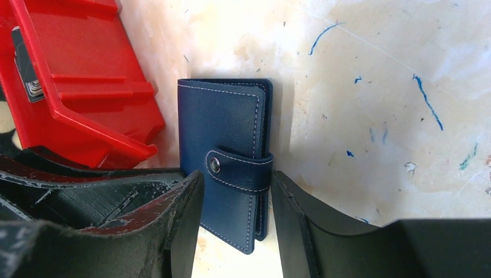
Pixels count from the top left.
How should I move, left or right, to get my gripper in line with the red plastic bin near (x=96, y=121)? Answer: left
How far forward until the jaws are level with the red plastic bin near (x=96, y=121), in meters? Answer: about 0.041 meters
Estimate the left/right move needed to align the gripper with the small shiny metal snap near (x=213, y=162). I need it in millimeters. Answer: left: 16 millimeters
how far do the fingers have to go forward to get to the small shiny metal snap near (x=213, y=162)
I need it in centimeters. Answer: about 1.1 centimeters
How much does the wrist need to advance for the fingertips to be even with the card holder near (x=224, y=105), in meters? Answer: about 0.031 meters
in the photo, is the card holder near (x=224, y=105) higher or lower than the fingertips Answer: higher
